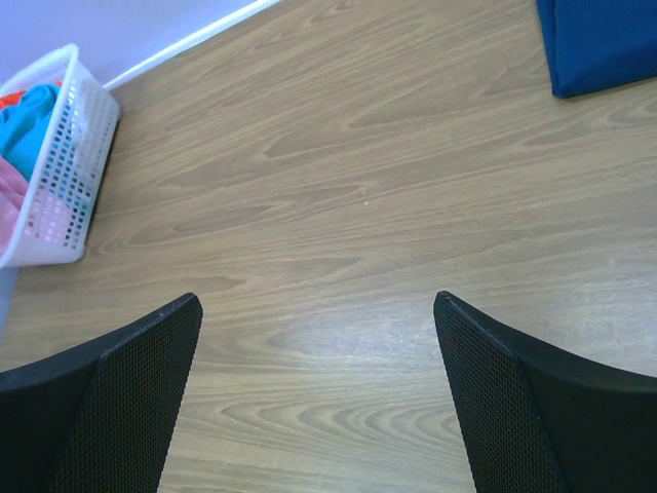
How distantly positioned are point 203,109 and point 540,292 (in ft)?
1.574

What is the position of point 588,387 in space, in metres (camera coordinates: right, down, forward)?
(0.040, 0.021, 0.061)

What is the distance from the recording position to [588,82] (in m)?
0.292

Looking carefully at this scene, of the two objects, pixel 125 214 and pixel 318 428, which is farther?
pixel 125 214

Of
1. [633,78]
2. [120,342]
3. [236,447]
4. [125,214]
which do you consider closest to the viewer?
[120,342]

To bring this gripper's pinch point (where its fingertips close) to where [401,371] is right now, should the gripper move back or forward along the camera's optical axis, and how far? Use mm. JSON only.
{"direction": "forward", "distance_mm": 167}

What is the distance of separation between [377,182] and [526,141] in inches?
5.09

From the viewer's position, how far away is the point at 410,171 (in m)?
0.365

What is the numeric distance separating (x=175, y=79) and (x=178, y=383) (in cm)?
61.1

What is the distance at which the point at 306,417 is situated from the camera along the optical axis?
345mm

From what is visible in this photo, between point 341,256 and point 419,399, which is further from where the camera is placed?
point 341,256

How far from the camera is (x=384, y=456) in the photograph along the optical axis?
304mm

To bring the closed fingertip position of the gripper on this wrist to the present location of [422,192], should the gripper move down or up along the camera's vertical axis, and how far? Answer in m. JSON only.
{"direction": "up", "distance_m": 0.069}

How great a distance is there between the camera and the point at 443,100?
1.207ft

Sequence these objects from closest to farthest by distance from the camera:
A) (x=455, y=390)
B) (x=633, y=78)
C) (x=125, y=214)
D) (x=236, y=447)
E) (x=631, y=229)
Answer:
(x=455, y=390), (x=631, y=229), (x=633, y=78), (x=236, y=447), (x=125, y=214)

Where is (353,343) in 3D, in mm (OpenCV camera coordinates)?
(19, 81, 344)

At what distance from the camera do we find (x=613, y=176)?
281 mm

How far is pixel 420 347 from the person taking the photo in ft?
1.032

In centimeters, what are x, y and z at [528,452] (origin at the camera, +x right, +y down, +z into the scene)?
(3.9, 4.0, 7.9)

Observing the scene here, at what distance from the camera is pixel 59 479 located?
73 mm

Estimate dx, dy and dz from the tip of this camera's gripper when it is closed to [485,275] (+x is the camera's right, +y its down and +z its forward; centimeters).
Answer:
(12.3, 0.1, 15.6)

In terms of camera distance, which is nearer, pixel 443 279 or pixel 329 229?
pixel 443 279

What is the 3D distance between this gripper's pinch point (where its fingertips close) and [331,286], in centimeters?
22.3

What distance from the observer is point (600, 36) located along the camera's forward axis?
11.23 inches

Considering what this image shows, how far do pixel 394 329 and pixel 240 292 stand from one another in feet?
0.578

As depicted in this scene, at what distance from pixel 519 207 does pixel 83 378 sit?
30.4cm

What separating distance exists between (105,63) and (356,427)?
0.744 meters
